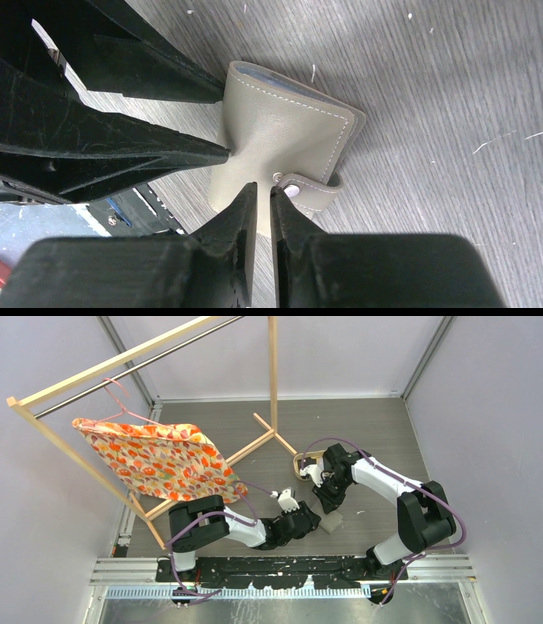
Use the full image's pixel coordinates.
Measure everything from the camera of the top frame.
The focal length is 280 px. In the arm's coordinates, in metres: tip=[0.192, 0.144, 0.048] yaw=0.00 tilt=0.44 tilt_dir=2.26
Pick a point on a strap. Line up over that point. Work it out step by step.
Strap: at (317, 192)
Spot straight below the gripper: (269, 177)
Offset right in the image ≈ 0.028 m
Offset up in the image ≈ -0.005 m
Image right, in the arm's axes = (cos(yaw), sin(yaw)) = (cos(0.00), sin(0.00)) = (1.000, 0.000)
Image up, in the arm's axes = (-sin(yaw), cos(yaw)) = (0.000, 1.000)
Move = offset right × image right + offset up × image up = 0.028 × (1.000, 0.000) + (-0.005) × (0.000, 1.000) = (0.028, -0.005) m
Goal = tip + move = (0.192, 0.144) + (0.028, -0.005) = (0.220, 0.139) m
Distance to move = √(0.028² + (-0.005)²) = 0.028 m
Lined up to begin with (within 0.02 m)? 0.028 ≥ 0.02, so no
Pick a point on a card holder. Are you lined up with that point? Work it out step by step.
Card holder: at (281, 135)
Spot straight below the gripper: (269, 177)
Offset right in the image ≈ 0.007 m
Offset up in the image ≈ 0.028 m
Image right, in the arm's axes = (cos(yaw), sin(yaw)) = (cos(0.00), sin(0.00)) = (1.000, 0.000)
Image up, in the arm's axes = (-sin(yaw), cos(yaw)) = (0.000, 1.000)
Move = offset right × image right + offset up × image up = 0.007 × (1.000, 0.000) + 0.028 × (0.000, 1.000) = (0.007, 0.028) m
Goal = tip + move = (0.192, 0.144) + (0.007, 0.028) = (0.199, 0.172) m
Distance to move = √(0.007² + 0.028²) = 0.029 m
Lined up (within 0.02 m)? 0.029 ≥ 0.02, so no
